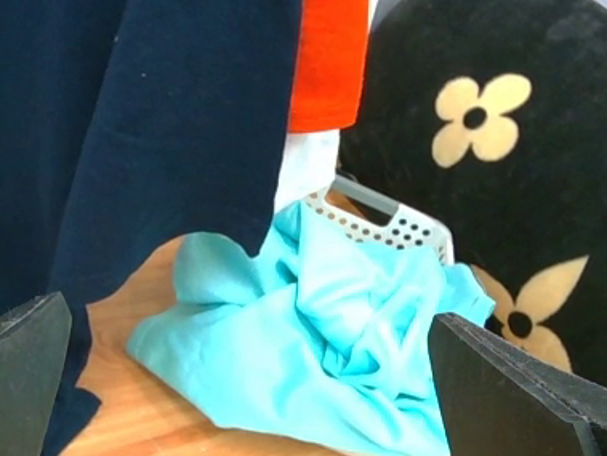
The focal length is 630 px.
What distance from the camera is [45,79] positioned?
291mm

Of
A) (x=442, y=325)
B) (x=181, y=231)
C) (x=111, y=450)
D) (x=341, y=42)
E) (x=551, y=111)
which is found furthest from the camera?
(x=551, y=111)

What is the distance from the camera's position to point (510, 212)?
2.126 ft

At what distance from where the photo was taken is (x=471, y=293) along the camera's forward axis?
57.9 centimetres

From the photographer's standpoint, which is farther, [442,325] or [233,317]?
[233,317]

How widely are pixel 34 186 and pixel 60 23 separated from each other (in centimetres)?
9.5

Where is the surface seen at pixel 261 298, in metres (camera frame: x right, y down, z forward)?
(-0.033, 0.055, 0.484)

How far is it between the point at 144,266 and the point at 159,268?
1.4 cm

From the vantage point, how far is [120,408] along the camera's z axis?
1.571 feet

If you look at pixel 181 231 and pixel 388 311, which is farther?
pixel 388 311

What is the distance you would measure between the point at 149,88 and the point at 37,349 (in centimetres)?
15.9

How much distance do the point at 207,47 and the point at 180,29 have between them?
0.014 meters

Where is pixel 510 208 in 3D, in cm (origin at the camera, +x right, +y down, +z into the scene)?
(20.6, -1.9, 64.8)

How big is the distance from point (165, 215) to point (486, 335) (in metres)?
0.216

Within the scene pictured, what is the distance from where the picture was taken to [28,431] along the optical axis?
12.0 cm

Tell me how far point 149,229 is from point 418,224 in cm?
44.6

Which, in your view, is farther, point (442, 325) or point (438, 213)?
point (438, 213)

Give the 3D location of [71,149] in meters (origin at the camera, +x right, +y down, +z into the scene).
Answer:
(-0.114, -0.039, 0.299)

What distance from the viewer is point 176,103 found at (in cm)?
26.9

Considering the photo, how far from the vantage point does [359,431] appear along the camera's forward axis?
457mm

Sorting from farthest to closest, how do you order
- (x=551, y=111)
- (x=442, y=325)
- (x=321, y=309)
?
(x=551, y=111) → (x=321, y=309) → (x=442, y=325)

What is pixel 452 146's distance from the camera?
0.686 metres

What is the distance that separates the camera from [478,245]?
67.8cm
